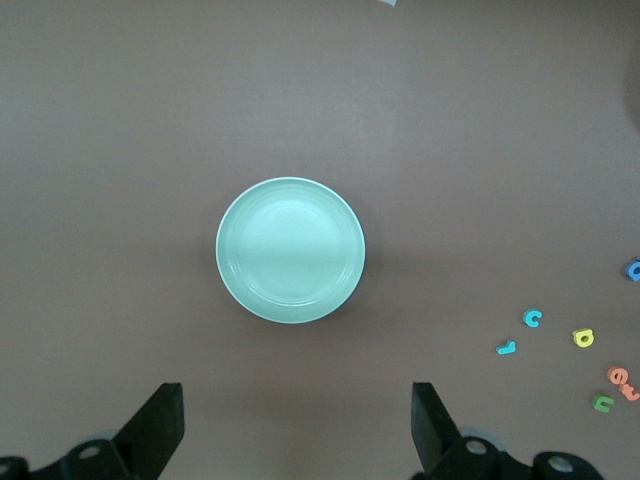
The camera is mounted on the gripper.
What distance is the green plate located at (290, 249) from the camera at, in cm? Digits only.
53.6
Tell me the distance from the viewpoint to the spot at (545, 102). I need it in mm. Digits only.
505
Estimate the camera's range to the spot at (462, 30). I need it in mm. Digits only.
492
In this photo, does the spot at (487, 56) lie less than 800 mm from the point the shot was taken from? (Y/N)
Y.
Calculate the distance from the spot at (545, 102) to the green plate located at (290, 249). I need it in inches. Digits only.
15.4
